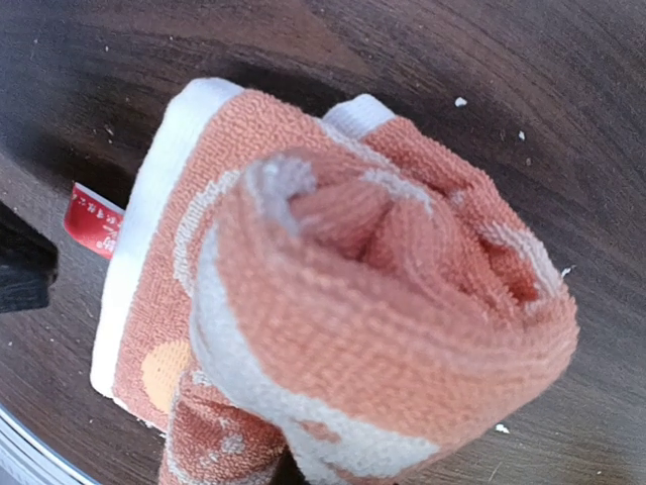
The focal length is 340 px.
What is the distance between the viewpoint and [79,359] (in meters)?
0.122

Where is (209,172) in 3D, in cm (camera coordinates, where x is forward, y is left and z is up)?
(7.5, 2.7, 1.6)

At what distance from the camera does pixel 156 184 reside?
0.259 feet

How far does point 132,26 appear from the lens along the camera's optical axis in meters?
0.087

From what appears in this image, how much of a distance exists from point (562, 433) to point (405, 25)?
0.176m

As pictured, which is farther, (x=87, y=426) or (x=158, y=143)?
(x=87, y=426)

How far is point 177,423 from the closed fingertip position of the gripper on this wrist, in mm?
47

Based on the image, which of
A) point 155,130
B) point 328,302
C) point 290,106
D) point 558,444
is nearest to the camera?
point 328,302

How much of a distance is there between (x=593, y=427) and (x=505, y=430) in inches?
2.17

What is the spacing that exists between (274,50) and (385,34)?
0.032 m

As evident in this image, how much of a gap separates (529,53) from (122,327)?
15.6 cm

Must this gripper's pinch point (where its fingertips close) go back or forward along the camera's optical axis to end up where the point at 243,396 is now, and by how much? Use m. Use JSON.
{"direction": "back", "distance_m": 0.046}

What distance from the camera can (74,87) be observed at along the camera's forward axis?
0.304 feet

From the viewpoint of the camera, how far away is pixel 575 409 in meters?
0.110

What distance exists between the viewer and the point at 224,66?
0.293ft

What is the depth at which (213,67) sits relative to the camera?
0.090 m

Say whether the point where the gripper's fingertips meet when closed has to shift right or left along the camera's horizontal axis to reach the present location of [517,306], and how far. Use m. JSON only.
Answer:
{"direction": "right", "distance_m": 0.031}

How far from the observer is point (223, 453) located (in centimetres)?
7.7

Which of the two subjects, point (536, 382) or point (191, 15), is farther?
point (191, 15)

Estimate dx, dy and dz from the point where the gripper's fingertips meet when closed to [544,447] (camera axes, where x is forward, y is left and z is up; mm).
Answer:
(24, -98, -41)

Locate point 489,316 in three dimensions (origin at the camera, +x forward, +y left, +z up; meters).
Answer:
(0.047, -0.024, -0.012)

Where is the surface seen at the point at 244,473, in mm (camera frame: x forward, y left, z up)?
(75, 22, -62)

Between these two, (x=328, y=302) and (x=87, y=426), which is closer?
(x=328, y=302)

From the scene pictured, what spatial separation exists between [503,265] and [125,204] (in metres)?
0.112

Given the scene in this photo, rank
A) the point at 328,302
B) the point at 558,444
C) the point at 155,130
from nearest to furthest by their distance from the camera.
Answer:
the point at 328,302 → the point at 155,130 → the point at 558,444

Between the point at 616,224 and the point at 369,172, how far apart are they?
0.098 m

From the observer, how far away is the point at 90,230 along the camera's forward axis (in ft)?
0.293
